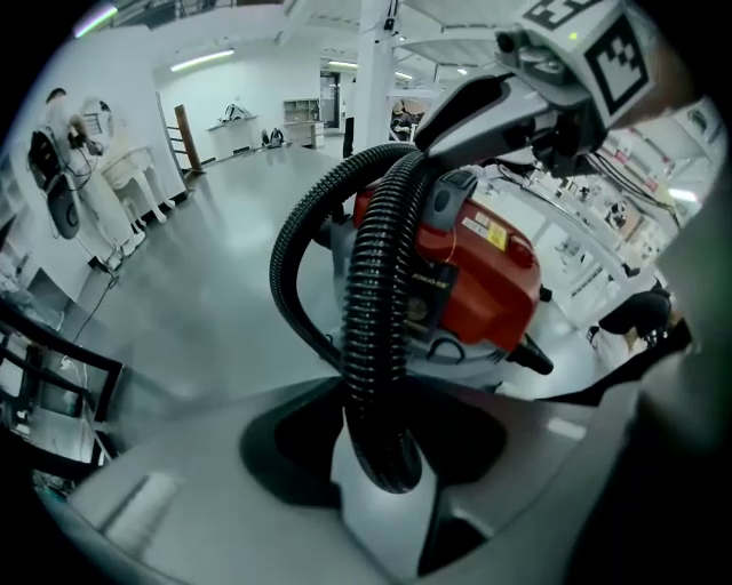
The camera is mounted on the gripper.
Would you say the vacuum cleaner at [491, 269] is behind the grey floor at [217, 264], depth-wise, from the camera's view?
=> no
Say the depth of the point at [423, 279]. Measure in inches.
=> 6.2 in
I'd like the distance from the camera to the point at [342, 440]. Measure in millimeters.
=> 357 mm
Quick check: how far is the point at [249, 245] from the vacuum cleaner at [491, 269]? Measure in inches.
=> 40.1 in
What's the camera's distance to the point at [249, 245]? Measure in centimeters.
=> 78.8 cm
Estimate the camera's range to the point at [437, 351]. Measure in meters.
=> 0.178 m
